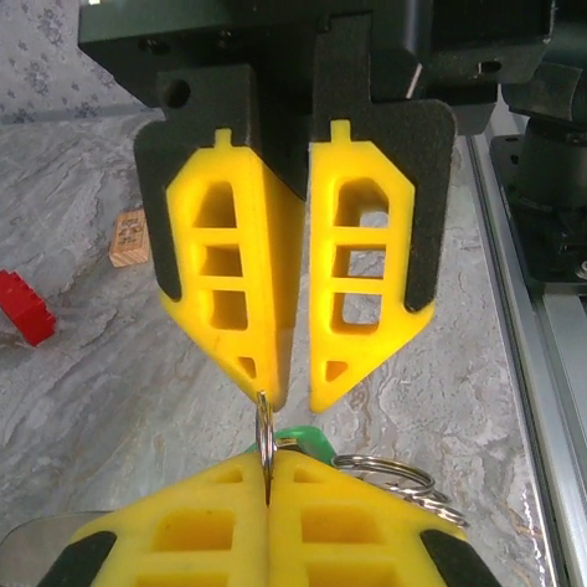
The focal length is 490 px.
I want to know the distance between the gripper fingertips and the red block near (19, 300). Looks like 31.4 centimetres.
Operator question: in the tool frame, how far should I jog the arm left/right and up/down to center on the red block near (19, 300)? It's 17.8 centimetres to the left and 8.2 centimetres down in the gripper's frame.
